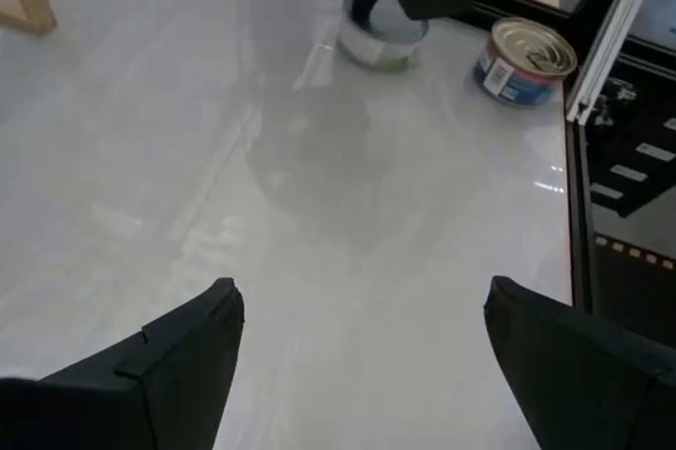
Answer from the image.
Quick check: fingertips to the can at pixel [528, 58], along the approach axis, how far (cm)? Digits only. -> 30.9
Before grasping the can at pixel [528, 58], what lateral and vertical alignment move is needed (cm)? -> right 17.7, then up 7.7
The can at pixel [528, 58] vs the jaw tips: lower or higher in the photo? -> higher
